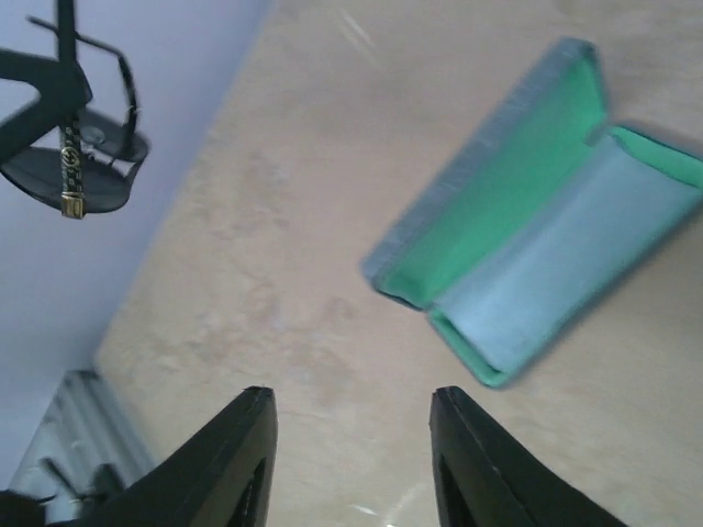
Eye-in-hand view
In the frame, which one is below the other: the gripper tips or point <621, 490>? point <621, 490>
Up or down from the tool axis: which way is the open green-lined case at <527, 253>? down
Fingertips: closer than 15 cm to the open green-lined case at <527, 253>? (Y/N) N
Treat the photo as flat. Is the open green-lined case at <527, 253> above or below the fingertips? above
